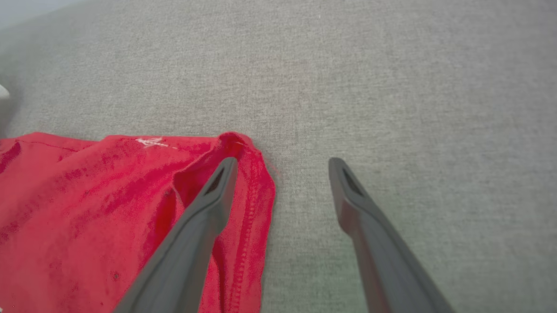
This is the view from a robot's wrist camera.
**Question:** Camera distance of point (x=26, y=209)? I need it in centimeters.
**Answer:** 15.3 cm.

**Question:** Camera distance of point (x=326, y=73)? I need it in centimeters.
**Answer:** 15.8 cm.

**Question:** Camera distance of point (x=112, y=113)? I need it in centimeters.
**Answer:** 18.3 cm.

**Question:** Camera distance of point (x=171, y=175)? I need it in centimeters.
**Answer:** 14.5 cm.

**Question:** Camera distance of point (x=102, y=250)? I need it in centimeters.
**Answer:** 14.0 cm.

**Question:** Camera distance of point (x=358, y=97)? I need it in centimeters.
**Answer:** 14.7 cm.

